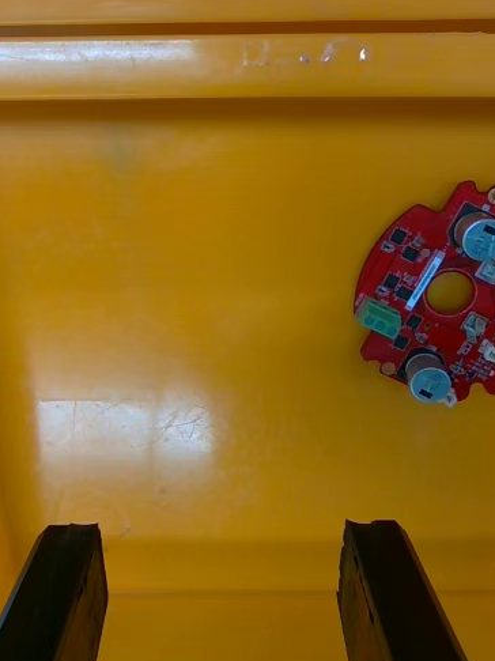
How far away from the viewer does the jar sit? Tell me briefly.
This image doesn't seem to have a jar in it.
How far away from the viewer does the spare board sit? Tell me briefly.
The spare board is at a depth of 22.6 centimetres.
